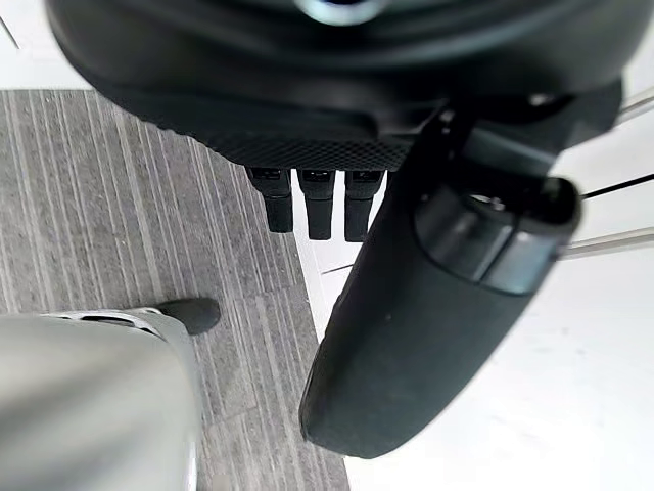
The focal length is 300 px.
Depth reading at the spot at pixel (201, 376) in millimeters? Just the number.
563
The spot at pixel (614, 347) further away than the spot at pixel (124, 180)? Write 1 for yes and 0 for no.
0
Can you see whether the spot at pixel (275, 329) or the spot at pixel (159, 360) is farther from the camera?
spot at pixel (275, 329)
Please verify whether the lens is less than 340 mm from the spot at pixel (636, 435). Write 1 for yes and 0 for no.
1
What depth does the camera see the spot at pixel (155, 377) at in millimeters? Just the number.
164
